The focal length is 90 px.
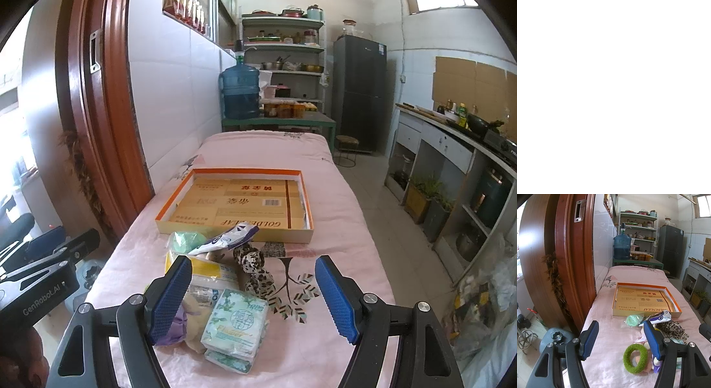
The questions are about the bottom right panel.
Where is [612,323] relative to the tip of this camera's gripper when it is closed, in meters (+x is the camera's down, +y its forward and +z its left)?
(0.070, 0.181, 0.016)

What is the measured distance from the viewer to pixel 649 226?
1981 mm

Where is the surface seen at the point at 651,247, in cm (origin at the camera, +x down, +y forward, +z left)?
(-126.8, 225.6, -105.3)

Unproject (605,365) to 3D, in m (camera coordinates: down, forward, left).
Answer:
(0.189, 0.178, 0.025)

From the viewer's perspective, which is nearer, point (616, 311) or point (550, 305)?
point (616, 311)

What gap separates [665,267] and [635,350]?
8.023ft

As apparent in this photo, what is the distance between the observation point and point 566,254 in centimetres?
30.3

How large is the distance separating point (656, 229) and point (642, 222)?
0.51 meters

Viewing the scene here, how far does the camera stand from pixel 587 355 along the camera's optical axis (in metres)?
0.07

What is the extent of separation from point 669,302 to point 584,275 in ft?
1.36

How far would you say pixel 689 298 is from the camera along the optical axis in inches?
49.53

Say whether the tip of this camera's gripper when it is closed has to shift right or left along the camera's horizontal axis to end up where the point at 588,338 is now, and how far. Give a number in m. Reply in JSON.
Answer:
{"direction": "left", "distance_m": 0.036}

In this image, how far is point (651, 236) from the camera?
7.031 ft

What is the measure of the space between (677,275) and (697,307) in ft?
4.85

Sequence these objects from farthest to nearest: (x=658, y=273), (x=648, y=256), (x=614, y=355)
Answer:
(x=648, y=256), (x=658, y=273), (x=614, y=355)

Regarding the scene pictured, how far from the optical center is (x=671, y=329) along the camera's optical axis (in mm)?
220

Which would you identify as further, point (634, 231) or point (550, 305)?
point (634, 231)

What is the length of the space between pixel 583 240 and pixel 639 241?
2.41 meters

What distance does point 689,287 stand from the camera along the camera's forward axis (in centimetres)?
134.2

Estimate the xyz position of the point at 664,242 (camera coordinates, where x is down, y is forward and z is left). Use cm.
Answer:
(-125.8, 181.8, -123.0)

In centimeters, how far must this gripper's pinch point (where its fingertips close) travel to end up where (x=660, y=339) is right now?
6.7

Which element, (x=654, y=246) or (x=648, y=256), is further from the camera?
(x=654, y=246)

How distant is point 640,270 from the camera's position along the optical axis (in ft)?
2.71

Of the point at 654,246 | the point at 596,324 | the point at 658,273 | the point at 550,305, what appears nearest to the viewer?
the point at 596,324

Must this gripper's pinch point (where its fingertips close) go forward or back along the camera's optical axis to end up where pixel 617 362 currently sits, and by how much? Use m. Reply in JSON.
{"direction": "forward", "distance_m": 0.058}

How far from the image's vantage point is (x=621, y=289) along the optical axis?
51.1cm

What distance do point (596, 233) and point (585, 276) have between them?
23.4 centimetres
